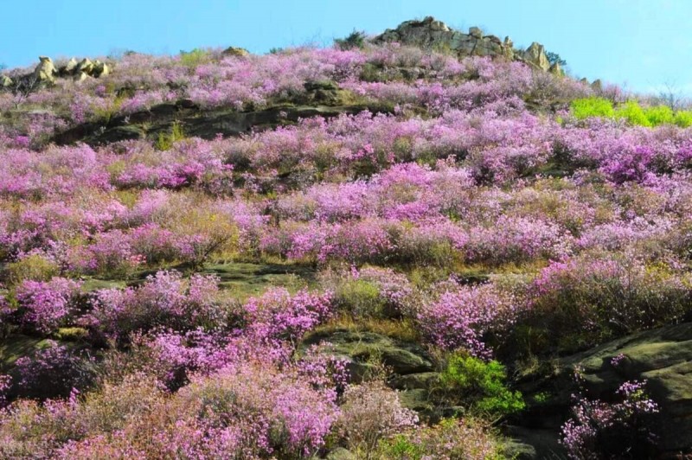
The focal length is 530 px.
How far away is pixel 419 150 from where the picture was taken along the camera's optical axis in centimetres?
1569

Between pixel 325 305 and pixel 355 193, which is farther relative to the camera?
pixel 355 193

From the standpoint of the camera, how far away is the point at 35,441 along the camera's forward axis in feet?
19.4

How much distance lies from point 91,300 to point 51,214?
506cm

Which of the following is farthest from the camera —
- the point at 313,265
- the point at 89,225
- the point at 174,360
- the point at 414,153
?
the point at 414,153

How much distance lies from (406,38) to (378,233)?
71.3 ft

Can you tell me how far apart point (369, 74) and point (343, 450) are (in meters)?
20.4

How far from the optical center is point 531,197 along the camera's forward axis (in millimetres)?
11711

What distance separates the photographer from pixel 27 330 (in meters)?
8.51

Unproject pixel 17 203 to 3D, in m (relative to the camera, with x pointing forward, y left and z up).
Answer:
(14.19, 8.86, 0.71)

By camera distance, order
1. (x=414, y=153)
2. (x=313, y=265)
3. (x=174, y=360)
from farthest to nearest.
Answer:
(x=414, y=153), (x=313, y=265), (x=174, y=360)

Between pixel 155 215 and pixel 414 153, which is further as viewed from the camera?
pixel 414 153

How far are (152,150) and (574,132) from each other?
1381 centimetres

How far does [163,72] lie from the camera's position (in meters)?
27.3

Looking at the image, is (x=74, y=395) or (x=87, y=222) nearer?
(x=74, y=395)

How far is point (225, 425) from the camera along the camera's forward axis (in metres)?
5.70

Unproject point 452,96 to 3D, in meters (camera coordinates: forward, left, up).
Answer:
(20.38, -4.14, 5.18)

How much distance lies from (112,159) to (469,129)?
469 inches

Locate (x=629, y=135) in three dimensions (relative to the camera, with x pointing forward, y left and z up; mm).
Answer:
(14281, -7693, 2572)

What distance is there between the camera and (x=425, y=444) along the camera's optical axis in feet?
17.4

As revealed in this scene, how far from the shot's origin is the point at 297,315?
7945 millimetres

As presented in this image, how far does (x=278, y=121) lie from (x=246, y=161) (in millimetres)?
3489

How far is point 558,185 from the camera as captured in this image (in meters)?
12.5
